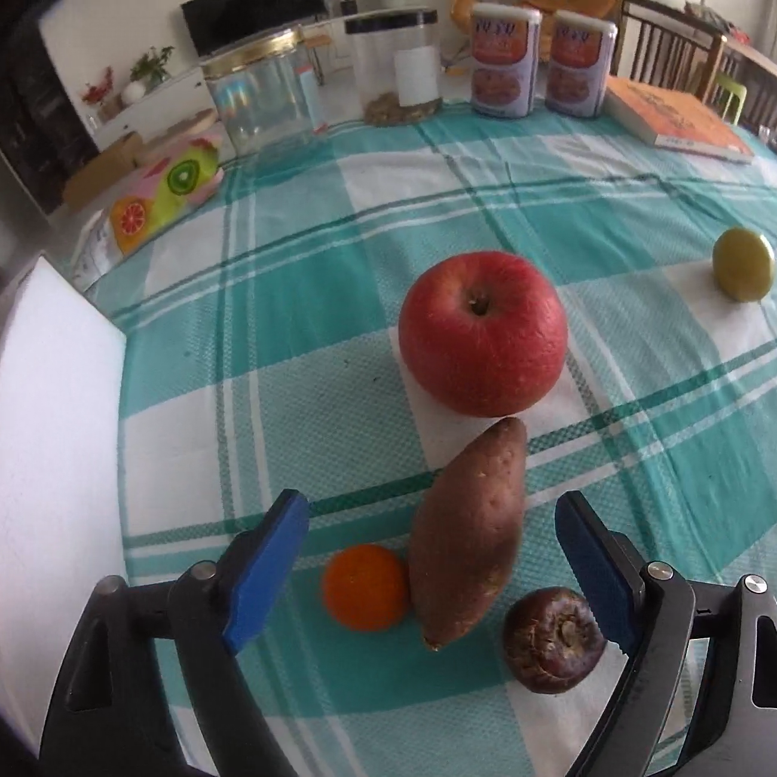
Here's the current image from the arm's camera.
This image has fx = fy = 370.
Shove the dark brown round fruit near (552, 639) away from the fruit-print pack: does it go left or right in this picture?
Right.
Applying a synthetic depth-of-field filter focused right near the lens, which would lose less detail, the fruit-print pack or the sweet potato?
The sweet potato.
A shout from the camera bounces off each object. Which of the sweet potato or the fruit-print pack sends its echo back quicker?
The sweet potato.
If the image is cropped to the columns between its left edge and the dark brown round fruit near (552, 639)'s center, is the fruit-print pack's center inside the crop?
Yes.
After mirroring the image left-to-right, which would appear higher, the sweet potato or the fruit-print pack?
The fruit-print pack.
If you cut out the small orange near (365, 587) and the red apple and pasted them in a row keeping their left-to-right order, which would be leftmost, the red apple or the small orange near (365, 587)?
The small orange.
